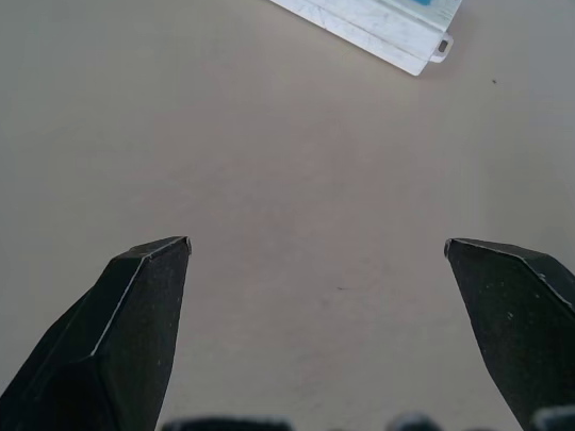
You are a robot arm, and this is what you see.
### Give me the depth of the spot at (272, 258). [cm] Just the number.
19.8

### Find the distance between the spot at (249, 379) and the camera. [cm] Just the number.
17.7

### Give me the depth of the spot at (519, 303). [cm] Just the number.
7.6

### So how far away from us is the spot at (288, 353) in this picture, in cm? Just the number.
18.4

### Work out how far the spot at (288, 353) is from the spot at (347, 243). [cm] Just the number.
6.0

